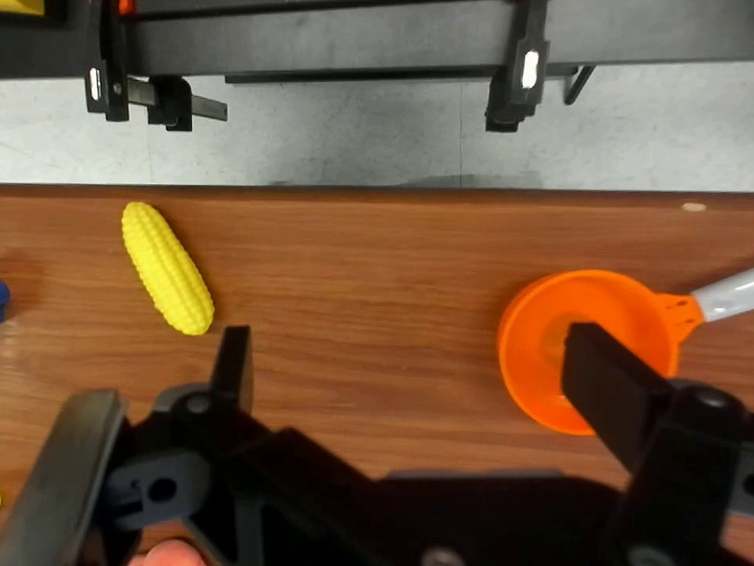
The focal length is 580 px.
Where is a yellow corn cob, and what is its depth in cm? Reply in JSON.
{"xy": [168, 269], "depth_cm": 35.0}
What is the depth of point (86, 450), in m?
0.099
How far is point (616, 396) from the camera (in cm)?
13.8
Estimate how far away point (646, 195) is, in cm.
31.7
